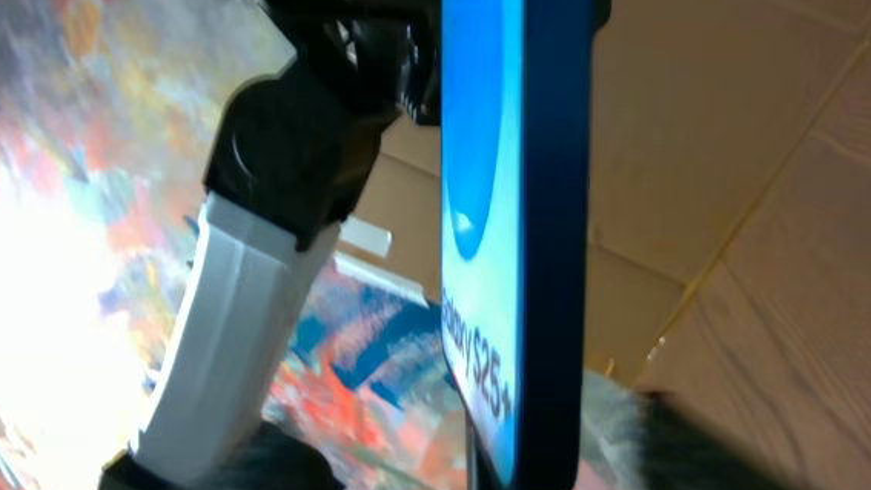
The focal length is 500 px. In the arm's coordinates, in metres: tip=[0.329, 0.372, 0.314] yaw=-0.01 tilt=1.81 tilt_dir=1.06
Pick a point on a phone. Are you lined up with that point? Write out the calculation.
Phone: at (523, 189)
Where the gripper would land if lowered straight down: below the image
Offset right in the image: about 0.037 m
Offset up in the image: about -0.047 m, ignoring height (the point only appears above the landing spot because of the viewpoint)
Image right, in the arm's axes = (cos(yaw), sin(yaw)) = (cos(-0.01), sin(-0.01)) = (1.000, -0.010)
Image up, in the arm's axes = (-sin(yaw), cos(yaw)) = (0.010, 1.000)
Move = offset right * image right + offset up * image up = 0.037 * (1.000, -0.010) + (-0.047) * (0.010, 1.000) = (0.037, -0.047) m
New position = tip + move = (0.329, 0.372) + (0.037, -0.047) = (0.366, 0.325) m
Distance to move = sqrt(0.037^2 + (-0.047)^2) = 0.060 m
Lined up (within 0.02 m)? 0.060 >= 0.02, so no
